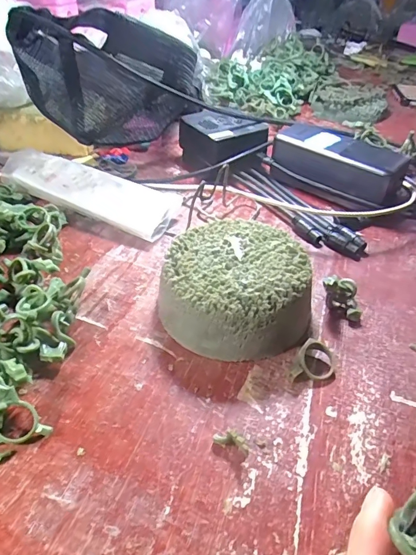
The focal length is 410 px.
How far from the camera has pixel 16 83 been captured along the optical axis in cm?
45.4

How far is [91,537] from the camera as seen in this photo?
192 millimetres

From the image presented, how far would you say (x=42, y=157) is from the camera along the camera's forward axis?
1.364 feet

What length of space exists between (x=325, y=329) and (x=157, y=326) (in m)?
0.120

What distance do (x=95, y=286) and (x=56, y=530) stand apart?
0.171m

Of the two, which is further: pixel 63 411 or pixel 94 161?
pixel 94 161

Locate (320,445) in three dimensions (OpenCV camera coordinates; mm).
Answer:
(63, 94, 229)

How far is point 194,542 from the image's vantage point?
0.192 meters

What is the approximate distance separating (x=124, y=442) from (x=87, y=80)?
1.100 feet

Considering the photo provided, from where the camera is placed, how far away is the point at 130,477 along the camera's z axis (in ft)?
0.701

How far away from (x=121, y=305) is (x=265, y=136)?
25.9cm

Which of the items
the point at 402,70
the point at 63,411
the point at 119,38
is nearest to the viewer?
the point at 63,411

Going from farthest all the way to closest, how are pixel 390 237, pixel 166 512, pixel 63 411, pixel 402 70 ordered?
pixel 402 70, pixel 390 237, pixel 63 411, pixel 166 512

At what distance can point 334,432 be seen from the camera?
0.769 ft

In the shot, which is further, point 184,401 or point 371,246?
point 371,246

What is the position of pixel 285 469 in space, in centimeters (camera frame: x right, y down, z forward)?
(4.1, 10.2, 21.8)

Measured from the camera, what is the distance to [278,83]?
1.956ft

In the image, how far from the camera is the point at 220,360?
27.0 centimetres

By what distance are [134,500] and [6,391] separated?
9.1cm

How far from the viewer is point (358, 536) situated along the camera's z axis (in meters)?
0.136

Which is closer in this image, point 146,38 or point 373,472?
point 373,472

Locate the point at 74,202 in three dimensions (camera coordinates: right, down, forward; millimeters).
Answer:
(-124, -70, 382)

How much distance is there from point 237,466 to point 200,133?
1.102 ft
